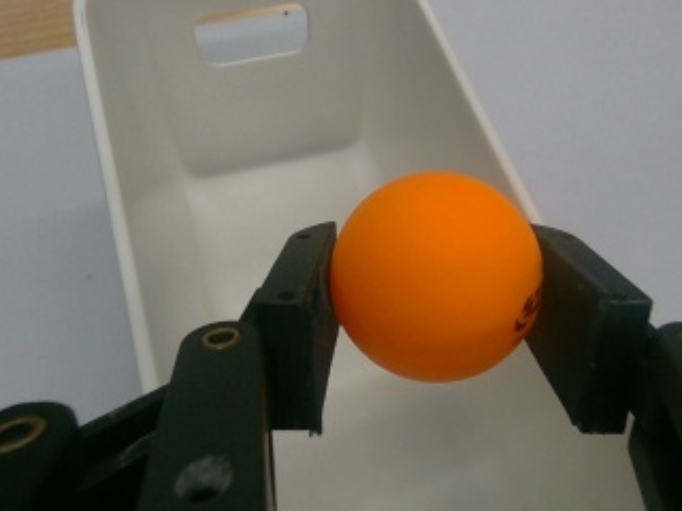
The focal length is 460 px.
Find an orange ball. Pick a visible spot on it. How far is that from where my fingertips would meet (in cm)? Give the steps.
Where the fingertips would meet: pixel (422, 263), depth ~ 11.2 cm
Orange ball: pixel (435, 258), depth ~ 8.2 cm
Forward = object depth - fingertip depth = 8.2 - 11.2 = -3.0 cm
Right of the fingertips ~ 0.0 cm
Down from the fingertips ~ -0.1 cm
Straight-line distance = sqrt(forward**2 + right**2 + down**2) = sqrt((-3.0)**2 + 0.0**2 + (-0.1)**2) = 3.0 cm
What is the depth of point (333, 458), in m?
0.18
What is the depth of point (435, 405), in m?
0.19
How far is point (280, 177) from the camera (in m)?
0.23
